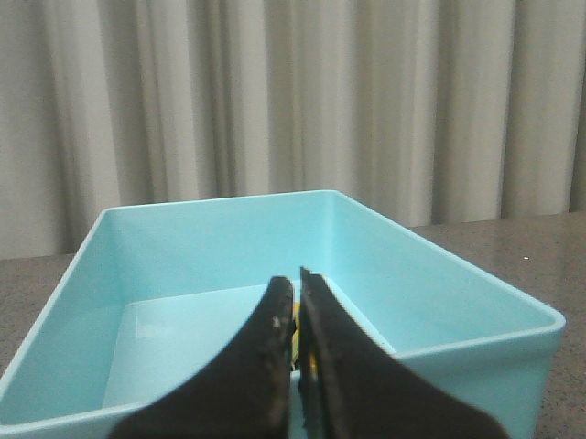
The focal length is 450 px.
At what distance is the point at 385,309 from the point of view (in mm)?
372

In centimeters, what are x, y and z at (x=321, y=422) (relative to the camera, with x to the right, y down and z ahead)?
(0.5, 3.6, 7.4)

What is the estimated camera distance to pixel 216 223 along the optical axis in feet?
1.487

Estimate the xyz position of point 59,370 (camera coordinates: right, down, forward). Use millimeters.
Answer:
(-116, 85, 227)

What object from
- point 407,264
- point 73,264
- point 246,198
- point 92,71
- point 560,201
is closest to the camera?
point 73,264

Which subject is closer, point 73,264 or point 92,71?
point 73,264

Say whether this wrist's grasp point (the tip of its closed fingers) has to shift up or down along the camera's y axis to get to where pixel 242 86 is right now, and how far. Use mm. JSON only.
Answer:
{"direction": "up", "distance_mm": 195}

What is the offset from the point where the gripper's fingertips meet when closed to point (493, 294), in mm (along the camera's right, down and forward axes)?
(111, 18, 134)

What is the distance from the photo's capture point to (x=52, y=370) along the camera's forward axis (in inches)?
8.52

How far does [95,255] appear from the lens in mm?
346

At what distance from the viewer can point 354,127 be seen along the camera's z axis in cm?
66.9

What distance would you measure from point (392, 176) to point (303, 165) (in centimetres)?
14.9

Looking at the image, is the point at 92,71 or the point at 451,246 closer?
the point at 92,71

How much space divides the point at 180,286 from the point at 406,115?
0.433 m

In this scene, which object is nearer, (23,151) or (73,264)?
(73,264)

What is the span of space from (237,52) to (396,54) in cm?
24.4

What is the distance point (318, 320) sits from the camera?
0.289ft

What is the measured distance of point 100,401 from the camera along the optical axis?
0.984 feet

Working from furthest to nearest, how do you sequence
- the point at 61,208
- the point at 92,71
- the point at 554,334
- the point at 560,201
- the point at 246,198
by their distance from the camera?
the point at 560,201 → the point at 61,208 → the point at 92,71 → the point at 246,198 → the point at 554,334

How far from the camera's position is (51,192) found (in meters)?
0.606

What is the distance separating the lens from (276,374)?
0.067 m

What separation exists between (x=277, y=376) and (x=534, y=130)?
2.657ft

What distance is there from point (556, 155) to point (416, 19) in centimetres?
33.7

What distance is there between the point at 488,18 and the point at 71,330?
0.691m

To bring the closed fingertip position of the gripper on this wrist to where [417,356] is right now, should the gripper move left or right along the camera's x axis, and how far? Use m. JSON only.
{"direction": "right", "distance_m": 0.050}

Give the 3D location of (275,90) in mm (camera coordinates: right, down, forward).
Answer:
(-26, -158, 641)

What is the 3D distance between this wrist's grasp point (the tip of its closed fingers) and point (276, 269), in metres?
0.366
